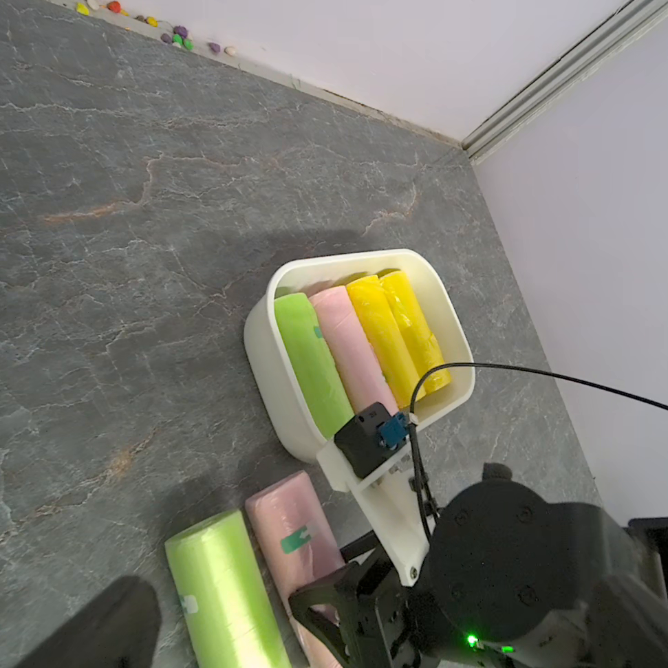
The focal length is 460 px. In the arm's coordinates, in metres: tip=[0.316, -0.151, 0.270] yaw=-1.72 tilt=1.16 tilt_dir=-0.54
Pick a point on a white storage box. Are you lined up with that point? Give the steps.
White storage box: at (263, 359)
Where the gripper would land, going straight down: (64, 624)
Offset right in the image ≈ 0.085 m
Offset up in the image ≈ 0.175 m
Image right, in the arm's axes = (cos(yaw), sin(yaw)) = (cos(-1.72), sin(-1.72)) = (-0.149, -0.989)
Image up, in the arm's axes = (-sin(yaw), cos(yaw)) = (0.989, -0.149)
Move = offset right · image right + offset up · image up = 0.085 · (-0.149, -0.989) + 0.175 · (0.989, -0.149) = (0.160, -0.110) m
Target = tip + move = (0.316, -0.151) + (0.160, -0.110) = (0.476, -0.261) m
Distance to move = √(0.160² + (-0.110)²) = 0.194 m
Lined up (within 0.02 m)? 0.194 ≥ 0.02, so no
